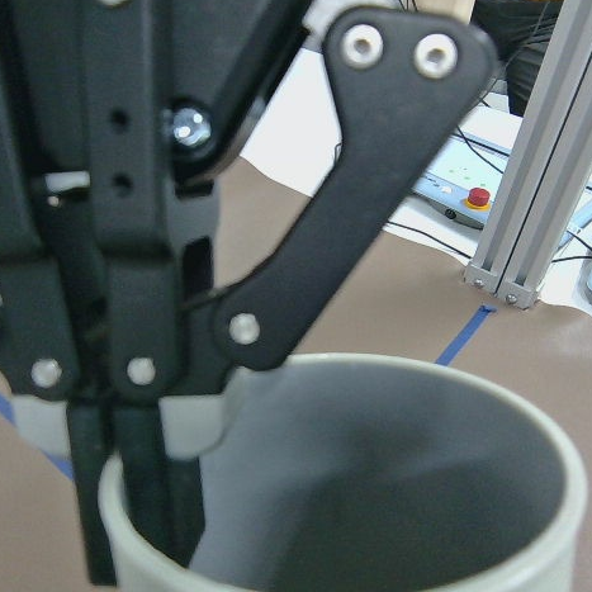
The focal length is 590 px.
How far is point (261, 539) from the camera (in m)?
0.15
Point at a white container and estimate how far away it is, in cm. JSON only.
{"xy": [366, 472], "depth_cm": 15.0}
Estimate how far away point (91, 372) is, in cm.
10.9
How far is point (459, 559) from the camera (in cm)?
13.7
